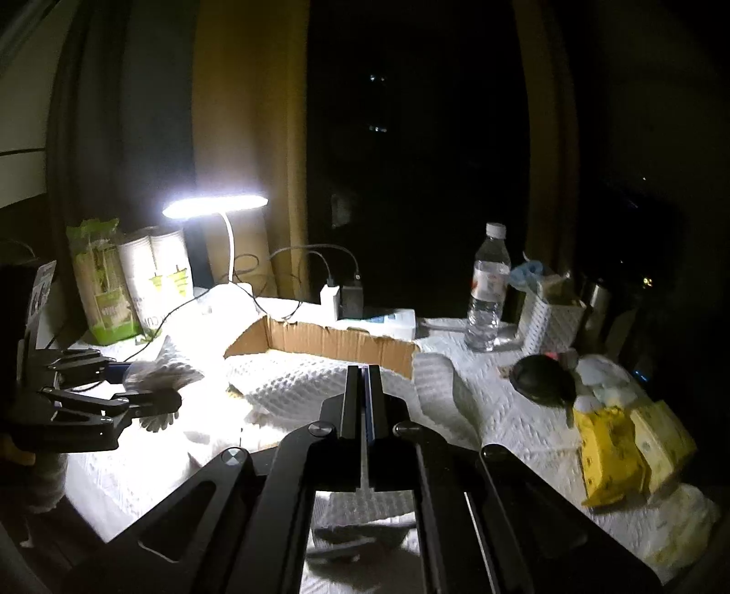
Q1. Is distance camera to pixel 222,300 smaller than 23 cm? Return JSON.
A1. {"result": false}

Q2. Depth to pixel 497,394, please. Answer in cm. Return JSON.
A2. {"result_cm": 37.3}

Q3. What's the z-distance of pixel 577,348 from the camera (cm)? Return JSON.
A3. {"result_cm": 40.8}

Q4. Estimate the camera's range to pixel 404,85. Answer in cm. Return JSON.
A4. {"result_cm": 60.2}

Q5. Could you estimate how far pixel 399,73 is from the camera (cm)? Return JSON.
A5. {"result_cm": 58.5}

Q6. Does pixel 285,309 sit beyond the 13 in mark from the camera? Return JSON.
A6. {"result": true}

